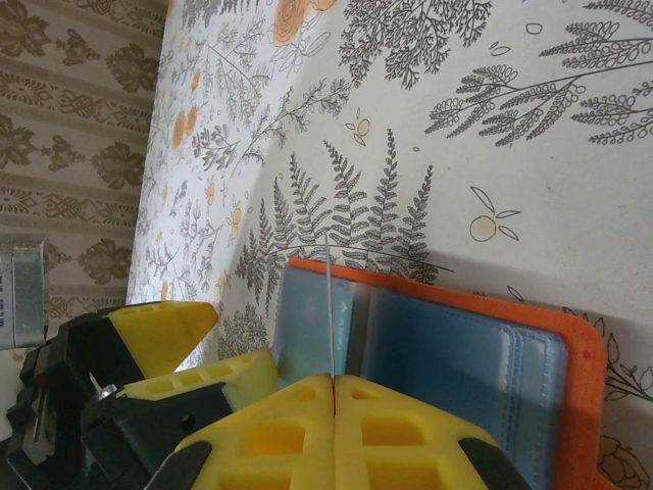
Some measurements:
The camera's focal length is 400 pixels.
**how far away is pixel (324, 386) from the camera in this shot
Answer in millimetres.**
Close to 84 mm.

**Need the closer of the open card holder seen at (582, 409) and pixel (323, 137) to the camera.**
It looks like the open card holder seen at (582, 409) is nearer.

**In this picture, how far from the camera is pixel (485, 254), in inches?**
About 4.6 in.

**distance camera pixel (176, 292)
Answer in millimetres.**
Looks like 355 mm.

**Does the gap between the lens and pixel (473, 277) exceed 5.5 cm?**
yes

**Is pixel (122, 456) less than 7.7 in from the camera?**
yes

